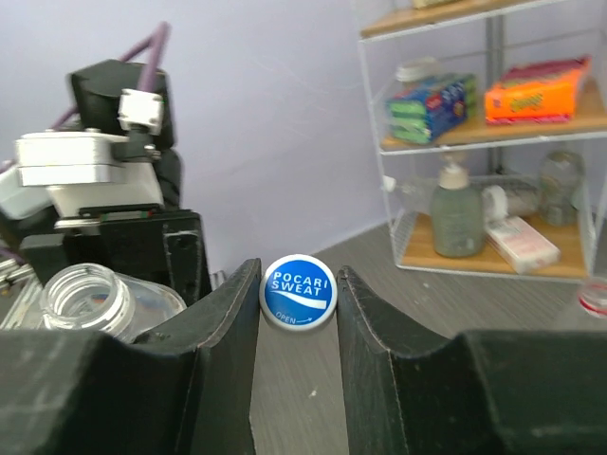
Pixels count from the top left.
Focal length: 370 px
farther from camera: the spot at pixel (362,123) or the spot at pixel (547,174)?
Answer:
The spot at pixel (362,123)
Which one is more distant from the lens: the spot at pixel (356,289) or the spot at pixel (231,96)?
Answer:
The spot at pixel (231,96)
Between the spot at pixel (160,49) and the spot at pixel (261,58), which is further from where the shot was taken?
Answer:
The spot at pixel (261,58)
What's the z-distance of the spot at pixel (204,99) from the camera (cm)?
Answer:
Roughly 68.3 centimetres
